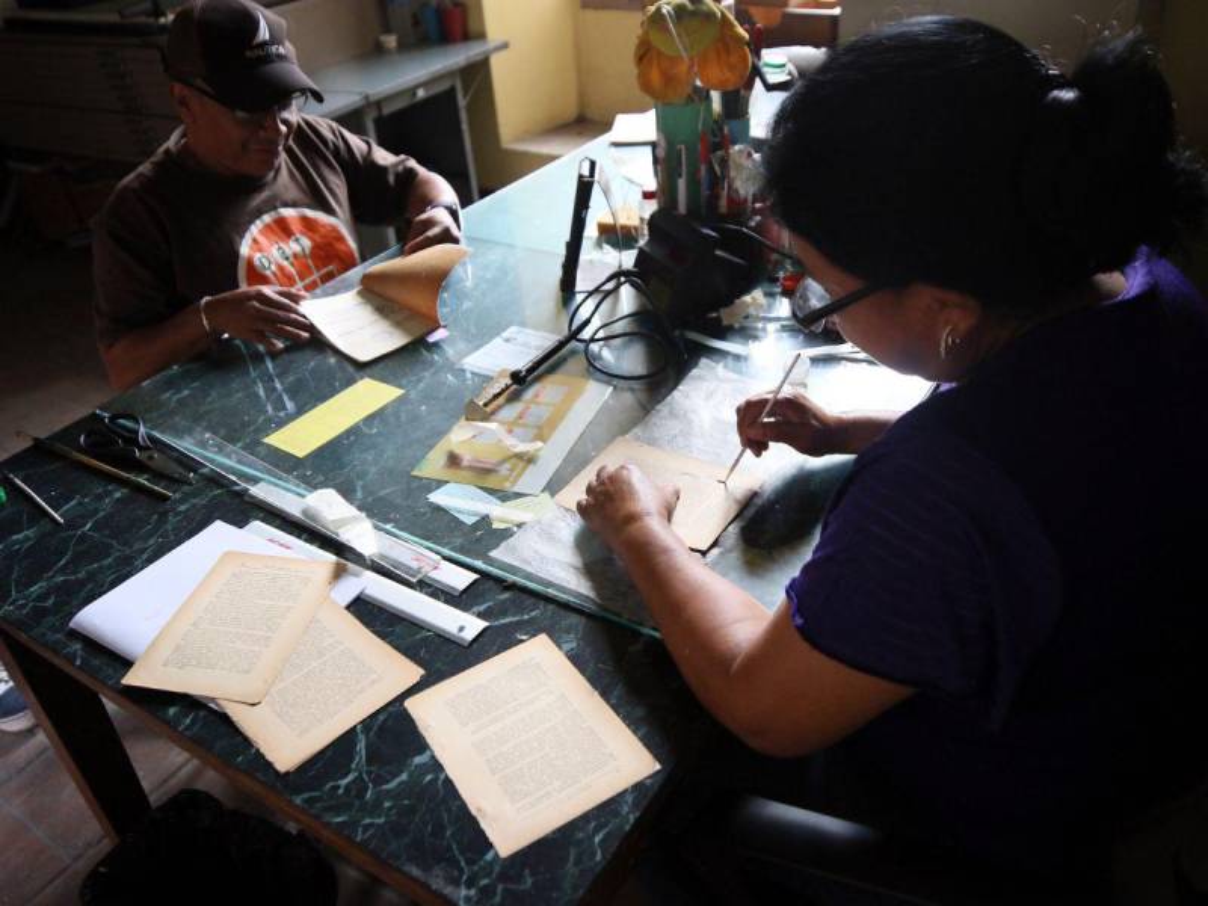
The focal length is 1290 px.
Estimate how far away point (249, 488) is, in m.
1.16
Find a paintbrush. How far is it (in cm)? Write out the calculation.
Location: (766, 409)
Edge pixels: (724, 483), (801, 351)
Span in the image = sqrt((801 - 724)**2 + (483 - 351)**2) = 153 px
True span ~ 13.8 cm
Distance = focal length * true span / span in the image = 1290 * 13.8 / 153 = 116.4 cm
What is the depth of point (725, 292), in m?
1.39
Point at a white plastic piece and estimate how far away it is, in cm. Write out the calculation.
Location: (388, 594)
Edge pixels: (246, 524), (476, 636)
Span in the image = sqrt((476 - 246)**2 + (636 - 524)**2) = 256 px
True span ~ 20.1 cm
Distance = focal length * true span / span in the image = 1290 * 20.1 / 256 = 101.3 cm
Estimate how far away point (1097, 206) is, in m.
0.79
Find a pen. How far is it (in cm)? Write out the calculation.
Location: (97, 465)
Edge pixels: (17, 432), (171, 497)
Span in the image = sqrt((171 - 17)**2 + (497 - 432)**2) = 167 px
True span ~ 15.9 cm
Distance = focal length * true span / span in the image = 1290 * 15.9 / 167 = 122.8 cm
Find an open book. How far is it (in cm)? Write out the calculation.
Location: (385, 304)
Edge pixels: (325, 338), (467, 252)
Span in the image = sqrt((467 - 325)**2 + (338 - 252)**2) = 166 px
True span ~ 18.6 cm
Distance = focal length * true span / span in the image = 1290 * 18.6 / 166 = 144.5 cm
